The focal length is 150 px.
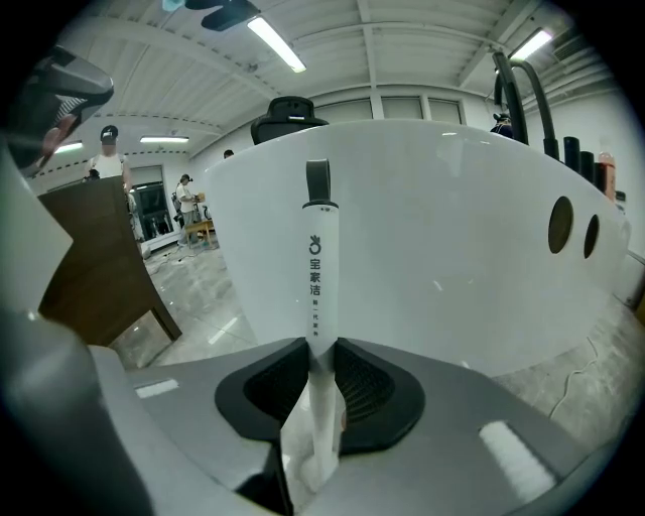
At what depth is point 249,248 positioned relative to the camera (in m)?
0.253

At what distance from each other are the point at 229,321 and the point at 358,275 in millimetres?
676

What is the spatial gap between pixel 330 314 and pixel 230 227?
0.834ft

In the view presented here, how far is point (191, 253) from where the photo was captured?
1961 millimetres

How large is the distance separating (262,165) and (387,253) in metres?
0.219

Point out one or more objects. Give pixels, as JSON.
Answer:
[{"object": "black faucet", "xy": [543, 99]}, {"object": "bathtub wall", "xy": [443, 263]}]

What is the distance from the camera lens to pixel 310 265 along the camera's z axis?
9.0 centimetres

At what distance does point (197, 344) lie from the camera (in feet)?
1.574

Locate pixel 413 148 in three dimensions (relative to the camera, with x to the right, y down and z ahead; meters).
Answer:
(0.106, -0.132, 0.139)

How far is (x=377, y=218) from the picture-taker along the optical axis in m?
0.185

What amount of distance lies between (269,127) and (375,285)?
0.995 metres

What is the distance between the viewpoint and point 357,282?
22.6 centimetres

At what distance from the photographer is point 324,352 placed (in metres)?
0.088

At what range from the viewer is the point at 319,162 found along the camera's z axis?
79 mm

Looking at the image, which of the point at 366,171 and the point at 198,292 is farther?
the point at 198,292

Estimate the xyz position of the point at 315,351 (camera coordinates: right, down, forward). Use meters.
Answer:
(-0.005, 0.058, 0.089)

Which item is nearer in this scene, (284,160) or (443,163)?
(443,163)

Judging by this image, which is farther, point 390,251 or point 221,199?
point 221,199
